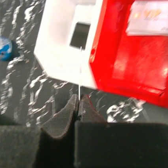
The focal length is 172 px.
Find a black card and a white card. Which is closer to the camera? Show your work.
Black card: pixel (80, 35), depth ≈ 36.4 cm
White card: pixel (154, 18), depth ≈ 28.4 cm
Compare the depths: 28.4 < 36.4
Closer to the camera: white card
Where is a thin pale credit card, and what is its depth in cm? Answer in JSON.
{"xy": [80, 72], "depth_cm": 30.3}
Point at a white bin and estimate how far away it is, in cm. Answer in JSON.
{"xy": [57, 41], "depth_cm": 34.8}
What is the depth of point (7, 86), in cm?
47.1
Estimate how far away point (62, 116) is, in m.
0.09
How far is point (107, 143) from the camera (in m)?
0.03
